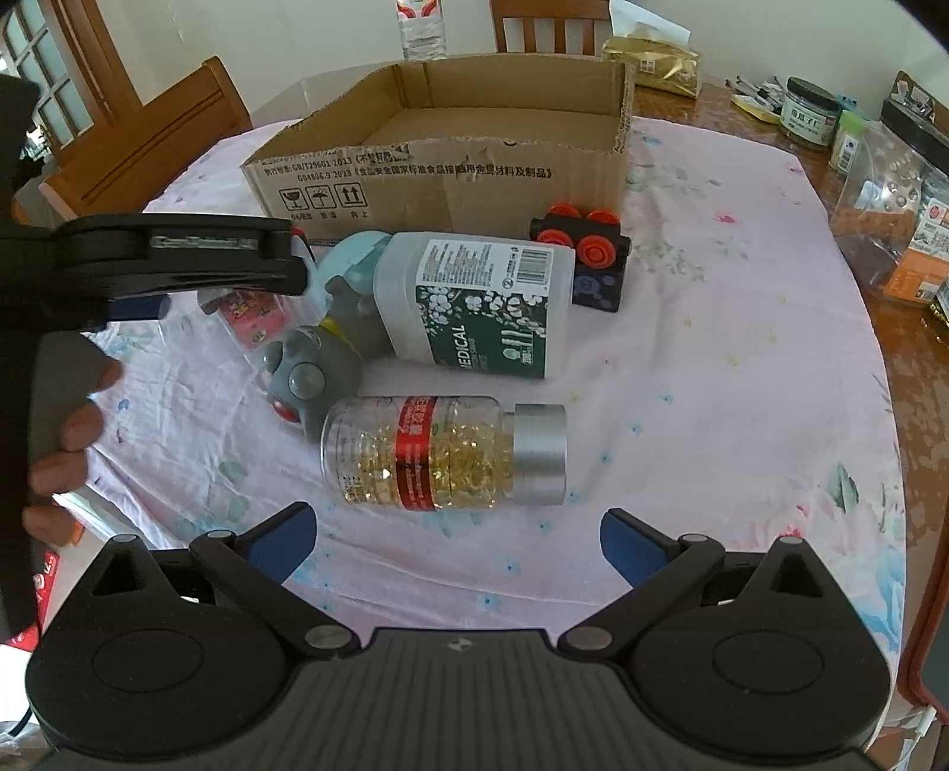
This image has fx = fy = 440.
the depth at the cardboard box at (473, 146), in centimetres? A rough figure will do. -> Maybe 20cm.
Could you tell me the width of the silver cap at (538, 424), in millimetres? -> roughly 18mm
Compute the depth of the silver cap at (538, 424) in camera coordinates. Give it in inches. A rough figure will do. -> I'd say 6in.
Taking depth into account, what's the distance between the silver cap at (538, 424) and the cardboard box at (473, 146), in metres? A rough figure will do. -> That's roughly 0.15m.
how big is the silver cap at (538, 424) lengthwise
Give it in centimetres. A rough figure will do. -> Estimated 4cm.
